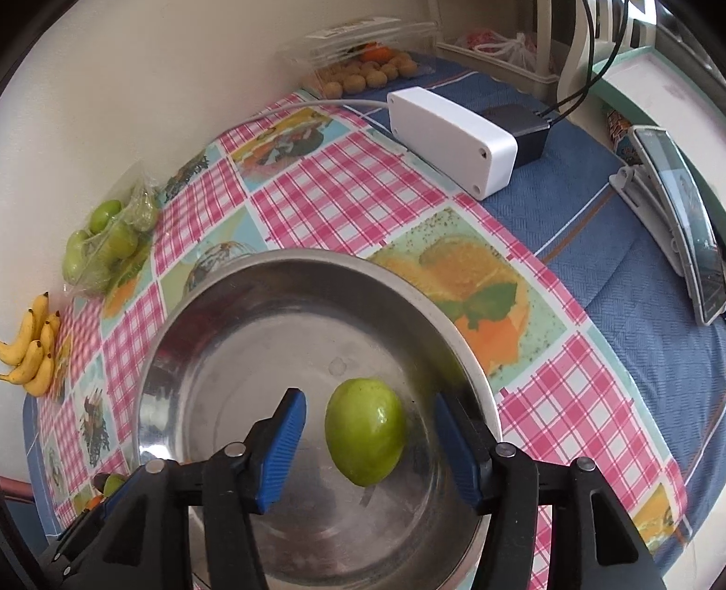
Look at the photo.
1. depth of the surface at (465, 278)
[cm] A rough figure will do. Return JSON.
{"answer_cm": 17}
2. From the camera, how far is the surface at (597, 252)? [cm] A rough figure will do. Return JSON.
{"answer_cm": 15}
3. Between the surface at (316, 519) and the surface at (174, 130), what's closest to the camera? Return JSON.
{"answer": "surface at (316, 519)"}
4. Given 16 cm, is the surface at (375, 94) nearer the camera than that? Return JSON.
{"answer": false}
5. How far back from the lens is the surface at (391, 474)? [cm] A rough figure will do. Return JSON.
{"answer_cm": 13}
